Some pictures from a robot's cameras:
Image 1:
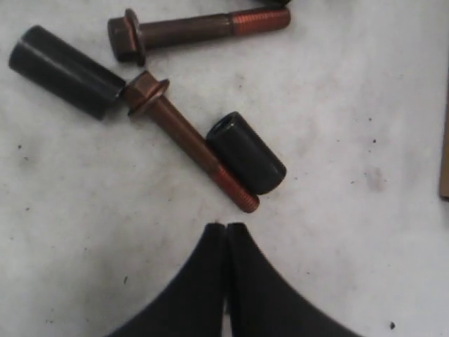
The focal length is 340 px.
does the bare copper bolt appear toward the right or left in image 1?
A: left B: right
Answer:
A
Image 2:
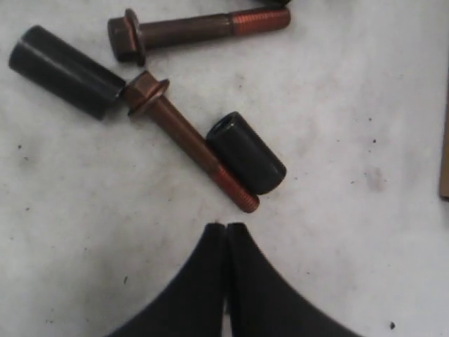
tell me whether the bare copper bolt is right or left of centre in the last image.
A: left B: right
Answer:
A
